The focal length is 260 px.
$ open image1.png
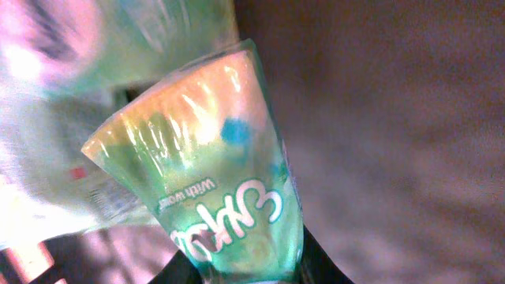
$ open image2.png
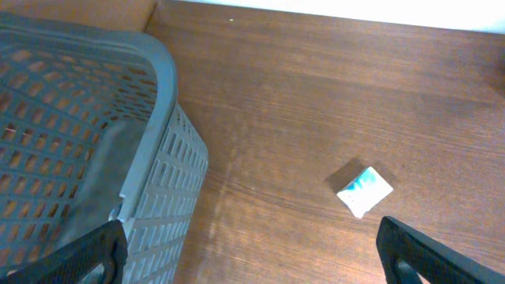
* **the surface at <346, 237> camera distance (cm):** 43.3
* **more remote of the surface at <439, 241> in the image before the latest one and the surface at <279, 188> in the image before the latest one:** surface at <439, 241> in the image before the latest one
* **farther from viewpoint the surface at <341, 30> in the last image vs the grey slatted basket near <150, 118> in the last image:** surface at <341, 30> in the last image
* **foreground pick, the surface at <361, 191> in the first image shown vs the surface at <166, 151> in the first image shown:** surface at <166, 151> in the first image shown
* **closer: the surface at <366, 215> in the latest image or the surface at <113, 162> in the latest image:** surface at <366, 215> in the latest image
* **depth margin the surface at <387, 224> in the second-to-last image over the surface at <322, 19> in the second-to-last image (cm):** 2.1
